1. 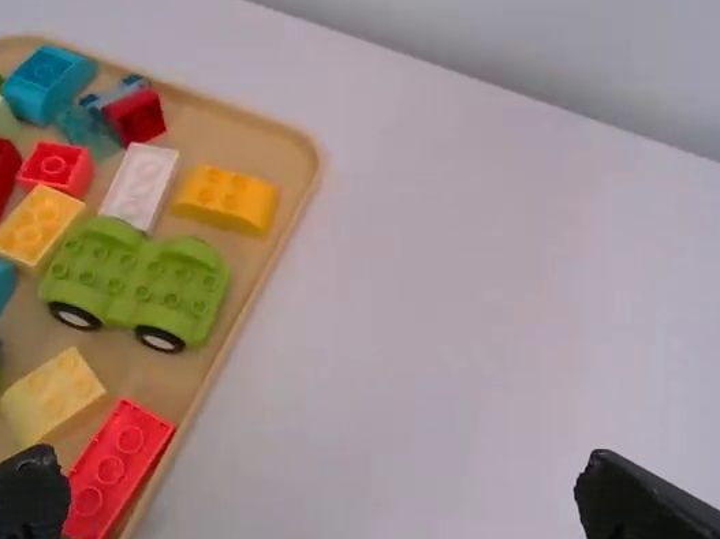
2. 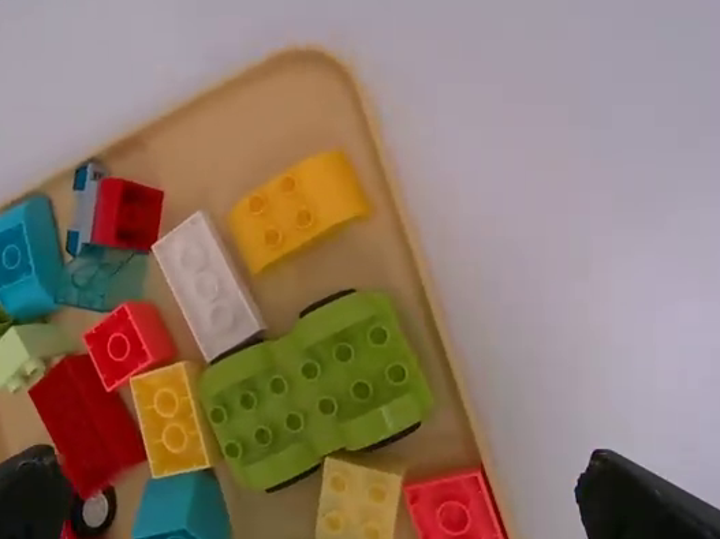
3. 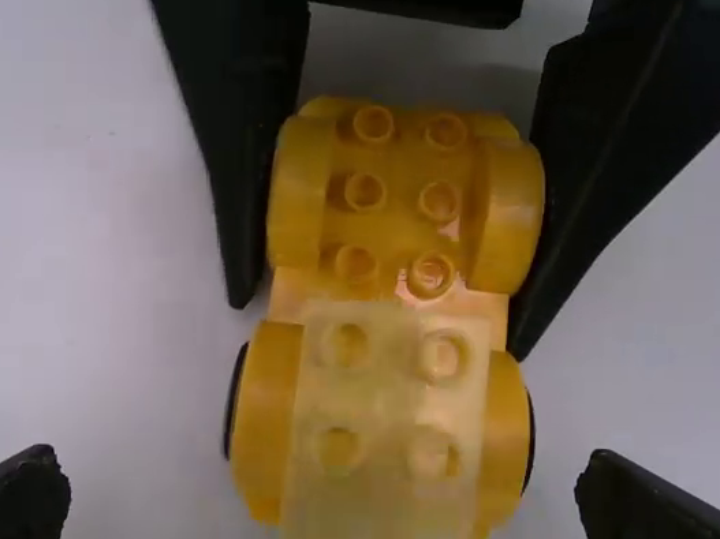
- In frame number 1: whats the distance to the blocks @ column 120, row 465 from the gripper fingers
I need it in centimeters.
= 19.5
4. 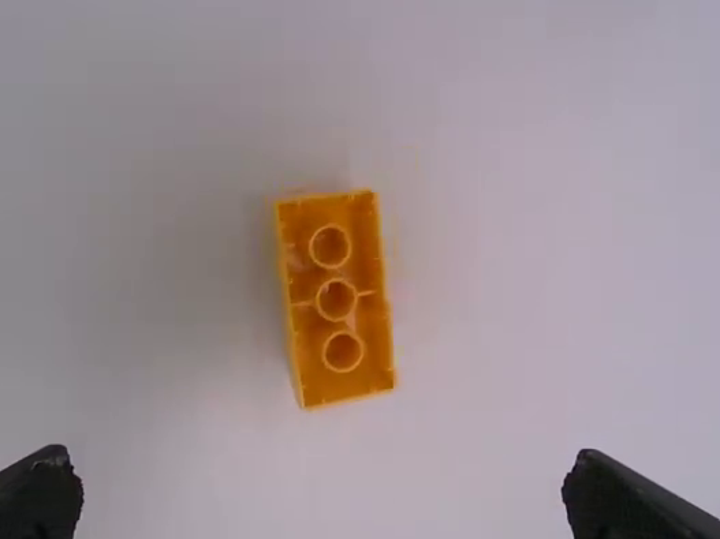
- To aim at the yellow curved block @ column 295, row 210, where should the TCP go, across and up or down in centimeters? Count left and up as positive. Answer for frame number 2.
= [1.0, 0.2]
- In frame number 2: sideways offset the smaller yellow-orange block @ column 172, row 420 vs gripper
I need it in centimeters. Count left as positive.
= 6.7
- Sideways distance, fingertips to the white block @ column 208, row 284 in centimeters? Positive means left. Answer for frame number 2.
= 5.1
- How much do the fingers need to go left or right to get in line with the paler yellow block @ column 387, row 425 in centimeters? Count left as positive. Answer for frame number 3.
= -1.2
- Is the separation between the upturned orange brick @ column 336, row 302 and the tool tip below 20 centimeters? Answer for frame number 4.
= yes
